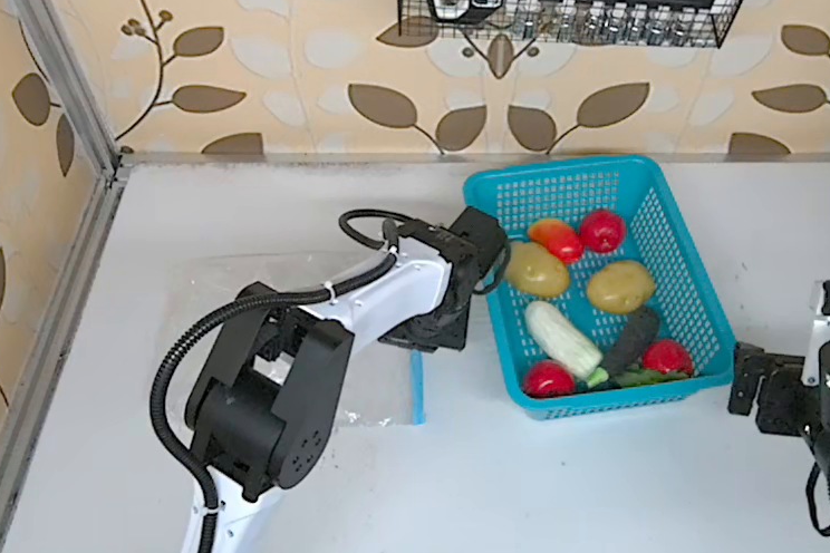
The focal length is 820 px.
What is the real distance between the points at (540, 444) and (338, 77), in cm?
57.2
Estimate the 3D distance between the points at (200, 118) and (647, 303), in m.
0.69
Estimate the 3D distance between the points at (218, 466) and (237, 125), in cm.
70.6
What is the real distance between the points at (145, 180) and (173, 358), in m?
0.78
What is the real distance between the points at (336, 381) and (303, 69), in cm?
65.5
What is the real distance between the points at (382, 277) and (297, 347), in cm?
9.6
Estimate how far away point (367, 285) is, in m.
0.66
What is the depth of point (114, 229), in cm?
115.8
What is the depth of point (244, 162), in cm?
121.8
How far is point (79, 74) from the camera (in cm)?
114.3
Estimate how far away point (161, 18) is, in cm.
108.2
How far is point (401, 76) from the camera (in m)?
1.14
